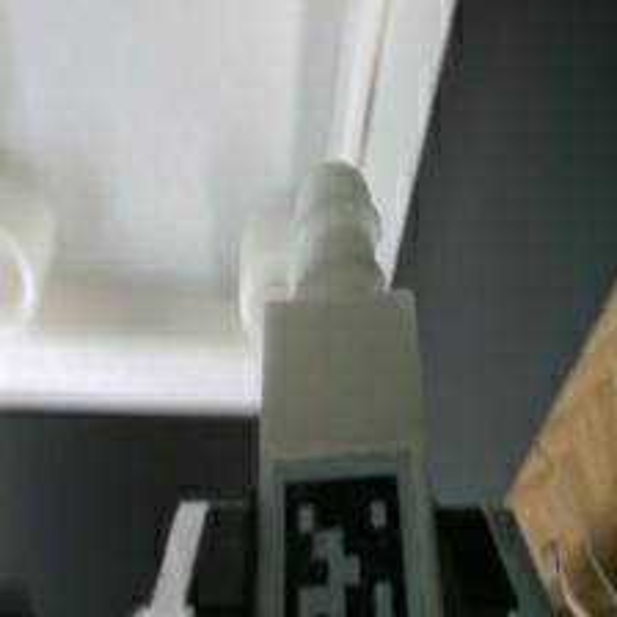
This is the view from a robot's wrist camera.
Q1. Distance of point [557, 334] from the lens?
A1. It's about 0.254 m away.

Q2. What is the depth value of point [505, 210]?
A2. About 0.215 m from the camera.

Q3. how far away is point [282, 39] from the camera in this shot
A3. 0.167 m.

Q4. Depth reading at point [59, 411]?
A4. 0.240 m, roughly.

